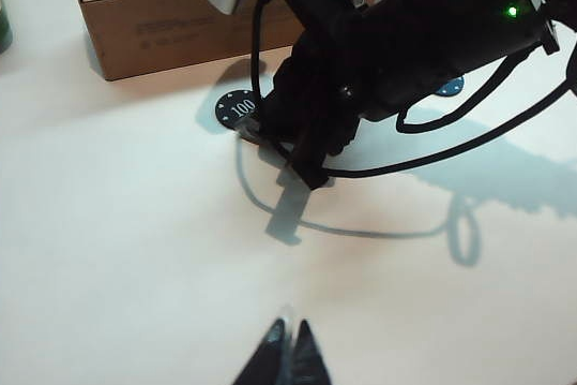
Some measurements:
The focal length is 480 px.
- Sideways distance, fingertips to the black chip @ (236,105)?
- 67 millimetres left
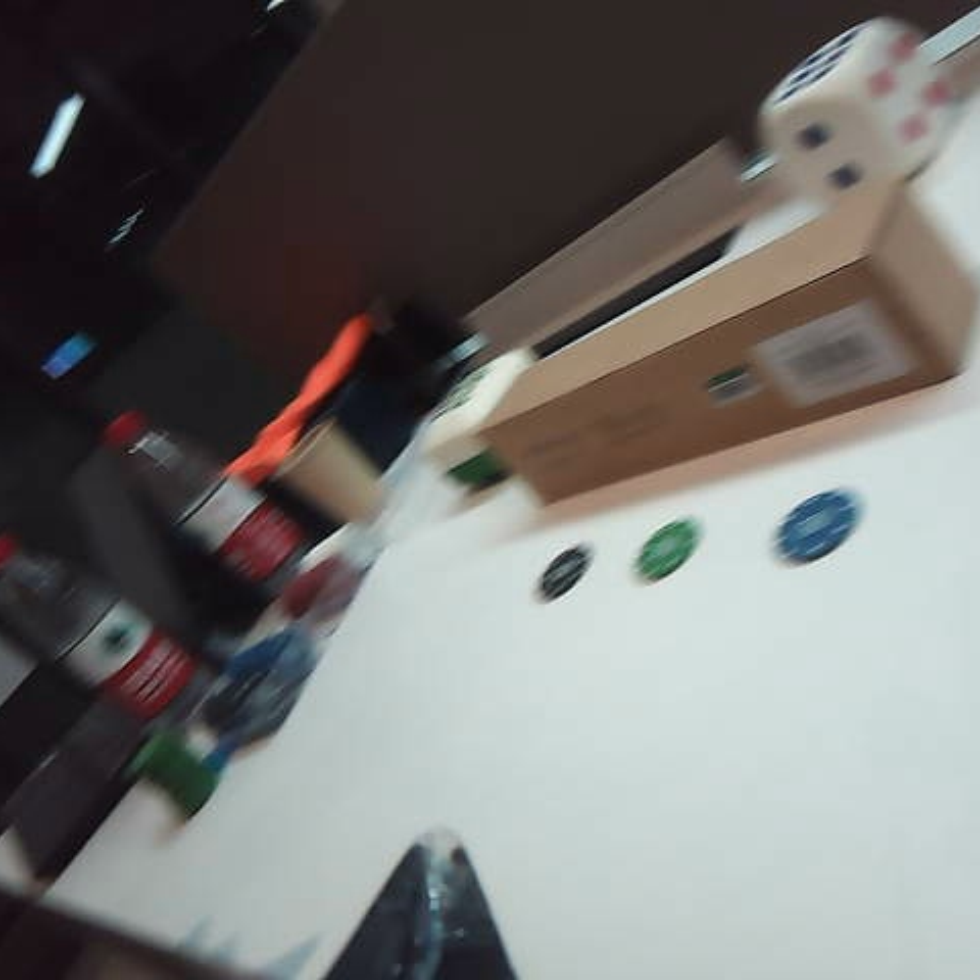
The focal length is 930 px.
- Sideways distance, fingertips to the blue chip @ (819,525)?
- 124 millimetres right
